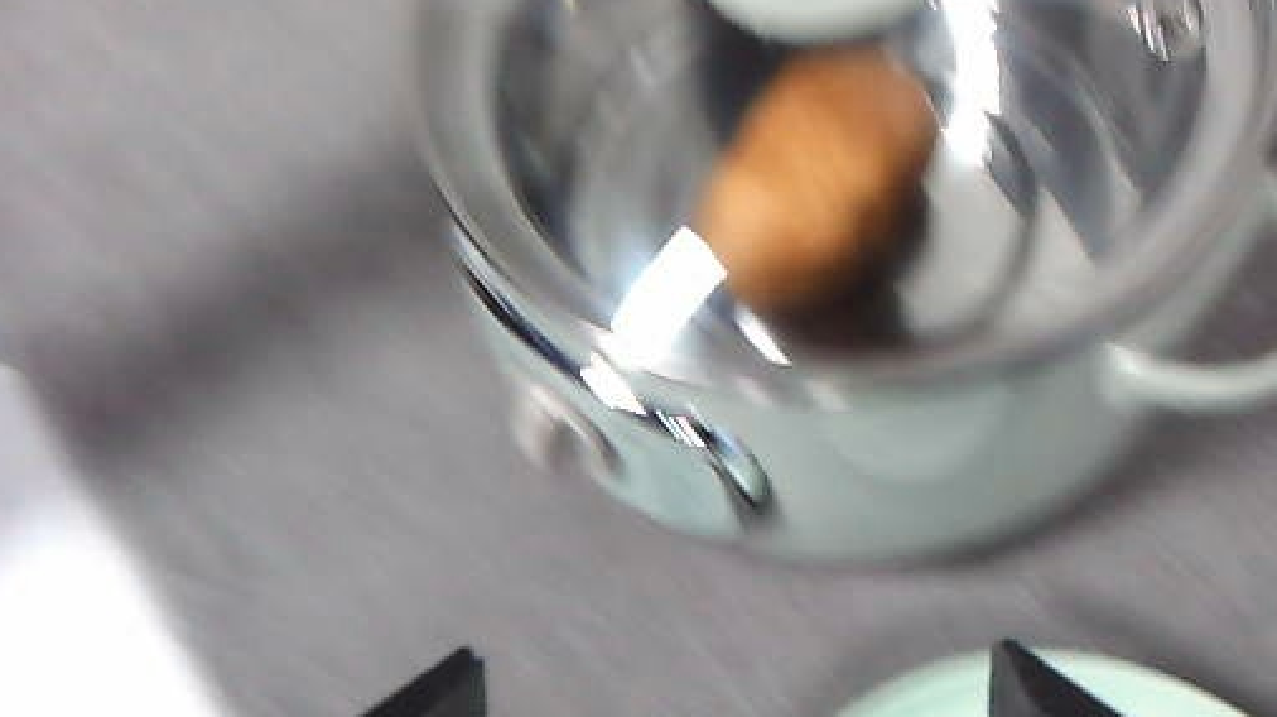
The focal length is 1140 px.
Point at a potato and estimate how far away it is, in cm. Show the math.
Position in the image: (803, 210)
Opposite edges: (749, 307), (891, 59)
Size in the image = √((891 - 749)² + (307 - 59)²) = 286 px
Real size ≈ 9.2 cm
Depth = focal length × real size / size in the image = 1140 × 9.2 / 286 = 36.7 cm
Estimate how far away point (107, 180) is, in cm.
51.4
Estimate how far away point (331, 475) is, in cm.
43.7
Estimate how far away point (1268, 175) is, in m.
0.304
